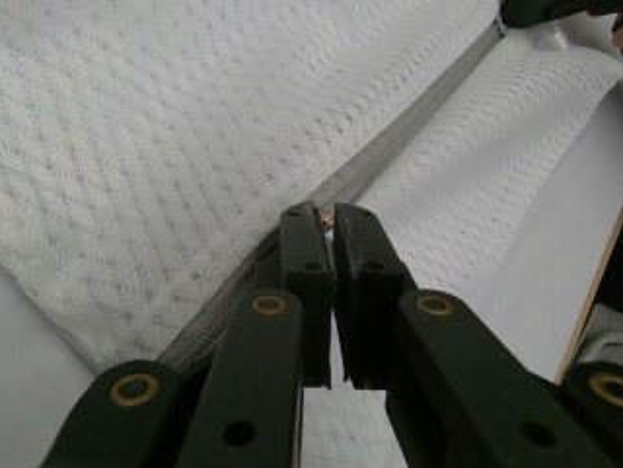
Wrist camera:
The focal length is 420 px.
proximity winner the spot at pixel 178,275 vs the zipper located at 400,137 ... spot at pixel 178,275
farther one between the spot at pixel 300,279 and the spot at pixel 433,275 ... spot at pixel 433,275
the spot at pixel 269,51 depth value (centimetres) ... 14.7
distance from camera to the spot at pixel 20,353 (centimetres) ... 9.4
